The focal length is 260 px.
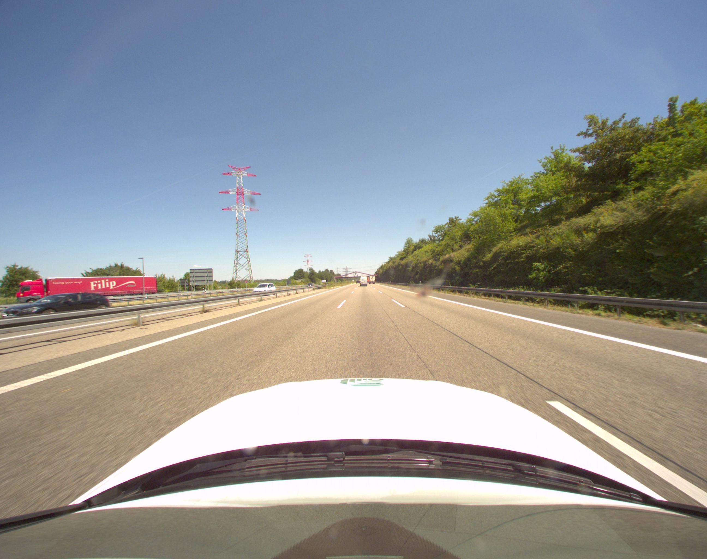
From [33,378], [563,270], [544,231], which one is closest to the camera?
[33,378]

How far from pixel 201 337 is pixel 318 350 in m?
3.79

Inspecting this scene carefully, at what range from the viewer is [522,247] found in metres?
21.0

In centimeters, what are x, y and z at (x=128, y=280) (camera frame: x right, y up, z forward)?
(-4220, -49, 4848)

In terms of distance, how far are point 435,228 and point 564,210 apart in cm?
2787

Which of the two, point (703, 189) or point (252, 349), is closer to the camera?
point (252, 349)

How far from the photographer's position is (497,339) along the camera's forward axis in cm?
661

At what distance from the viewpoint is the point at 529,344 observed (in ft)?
20.1

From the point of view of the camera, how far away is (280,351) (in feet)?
18.9

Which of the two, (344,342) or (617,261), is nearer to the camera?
(344,342)

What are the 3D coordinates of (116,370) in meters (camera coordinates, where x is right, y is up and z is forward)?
(-4.26, -1.61, 4.67)

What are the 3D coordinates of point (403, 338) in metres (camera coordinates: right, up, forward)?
(1.18, -1.56, 6.86)

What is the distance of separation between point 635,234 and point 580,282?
3581 mm

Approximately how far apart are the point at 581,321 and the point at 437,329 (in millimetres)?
5457

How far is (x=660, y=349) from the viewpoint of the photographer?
5742mm

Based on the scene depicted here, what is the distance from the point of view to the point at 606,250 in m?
13.8

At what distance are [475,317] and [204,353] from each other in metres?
9.23

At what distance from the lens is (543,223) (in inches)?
896

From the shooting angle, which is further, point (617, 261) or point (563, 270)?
point (563, 270)

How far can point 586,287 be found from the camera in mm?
13688

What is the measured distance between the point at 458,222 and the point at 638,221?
36862mm

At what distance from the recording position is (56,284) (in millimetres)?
41274

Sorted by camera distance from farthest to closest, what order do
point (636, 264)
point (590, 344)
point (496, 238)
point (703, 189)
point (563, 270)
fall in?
point (496, 238) → point (563, 270) → point (636, 264) → point (703, 189) → point (590, 344)
